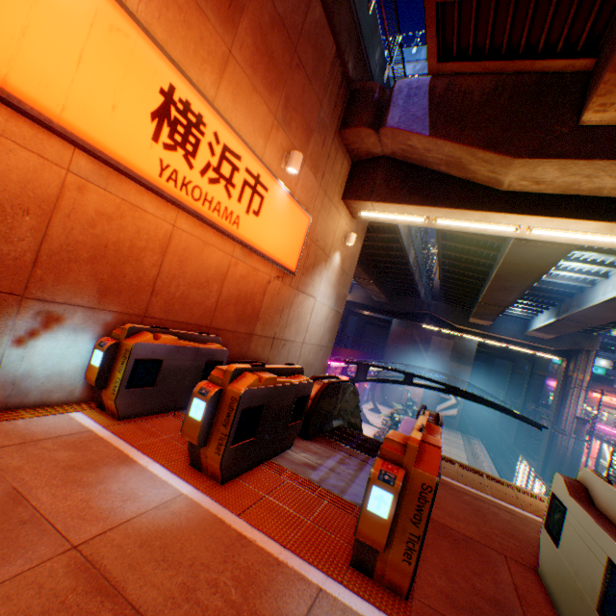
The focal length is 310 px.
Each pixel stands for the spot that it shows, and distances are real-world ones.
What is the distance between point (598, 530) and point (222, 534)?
3.09 meters

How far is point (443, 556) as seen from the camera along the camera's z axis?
3.14 metres

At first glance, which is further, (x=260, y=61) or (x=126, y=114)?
(x=260, y=61)

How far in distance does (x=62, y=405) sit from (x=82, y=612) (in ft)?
9.79

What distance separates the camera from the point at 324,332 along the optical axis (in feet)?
38.3

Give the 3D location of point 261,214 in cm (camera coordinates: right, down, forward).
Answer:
(-97, -194, 638)

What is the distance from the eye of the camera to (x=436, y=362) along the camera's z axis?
1786 inches

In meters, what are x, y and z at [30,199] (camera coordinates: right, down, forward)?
(-2.93, -1.14, 3.25)

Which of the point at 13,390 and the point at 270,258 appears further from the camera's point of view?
the point at 270,258

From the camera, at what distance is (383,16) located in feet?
31.4

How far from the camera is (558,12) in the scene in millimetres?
6223

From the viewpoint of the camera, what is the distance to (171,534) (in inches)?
95.3

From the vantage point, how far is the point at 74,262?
3.74m

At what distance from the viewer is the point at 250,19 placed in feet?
17.2

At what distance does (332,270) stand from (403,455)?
881cm

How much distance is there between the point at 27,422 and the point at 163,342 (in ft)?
5.31

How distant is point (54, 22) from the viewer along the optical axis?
2953 millimetres

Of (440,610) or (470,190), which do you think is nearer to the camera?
(440,610)

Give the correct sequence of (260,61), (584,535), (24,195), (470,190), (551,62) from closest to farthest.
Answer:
(584,535)
(24,195)
(260,61)
(551,62)
(470,190)

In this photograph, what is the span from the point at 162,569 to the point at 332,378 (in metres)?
4.88

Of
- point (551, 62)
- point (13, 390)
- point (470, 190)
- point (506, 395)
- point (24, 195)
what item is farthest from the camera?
point (506, 395)

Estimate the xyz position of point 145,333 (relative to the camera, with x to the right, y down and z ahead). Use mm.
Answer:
(-2219, 349, 4215)

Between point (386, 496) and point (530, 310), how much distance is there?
107ft
